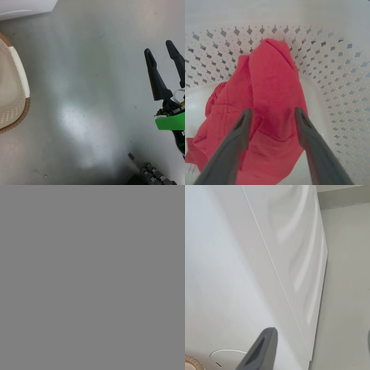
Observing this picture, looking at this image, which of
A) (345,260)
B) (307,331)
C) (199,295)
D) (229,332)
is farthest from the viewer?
(345,260)

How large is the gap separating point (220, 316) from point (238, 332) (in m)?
0.04

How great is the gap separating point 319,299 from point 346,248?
0.891ft

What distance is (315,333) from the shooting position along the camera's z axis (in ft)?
1.71

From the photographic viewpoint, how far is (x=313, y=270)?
53.4 centimetres

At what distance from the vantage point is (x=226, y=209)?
0.23 m

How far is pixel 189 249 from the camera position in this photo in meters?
0.26

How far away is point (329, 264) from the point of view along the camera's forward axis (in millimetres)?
718

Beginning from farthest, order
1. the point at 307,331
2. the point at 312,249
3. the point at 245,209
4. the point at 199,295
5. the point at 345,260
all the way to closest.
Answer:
the point at 345,260 → the point at 312,249 → the point at 307,331 → the point at 199,295 → the point at 245,209

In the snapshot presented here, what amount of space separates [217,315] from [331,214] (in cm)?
78.9

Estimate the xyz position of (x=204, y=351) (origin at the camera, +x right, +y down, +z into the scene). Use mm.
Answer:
(-127, 128, 403)

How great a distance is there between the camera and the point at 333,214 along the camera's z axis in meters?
0.98

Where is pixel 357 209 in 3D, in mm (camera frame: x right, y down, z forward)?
(324, -276, 949)

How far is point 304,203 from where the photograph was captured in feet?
1.64

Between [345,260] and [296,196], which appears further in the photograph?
[345,260]

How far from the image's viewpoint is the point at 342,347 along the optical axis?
1.545 ft

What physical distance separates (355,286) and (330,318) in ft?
0.42

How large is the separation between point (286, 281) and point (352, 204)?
75.7 cm

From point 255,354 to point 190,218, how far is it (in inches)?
7.00

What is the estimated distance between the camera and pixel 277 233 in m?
0.34

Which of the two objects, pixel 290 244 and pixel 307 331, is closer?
pixel 290 244

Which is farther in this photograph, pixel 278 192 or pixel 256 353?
pixel 278 192

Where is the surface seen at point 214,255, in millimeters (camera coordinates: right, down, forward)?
(-63, -21, 254)
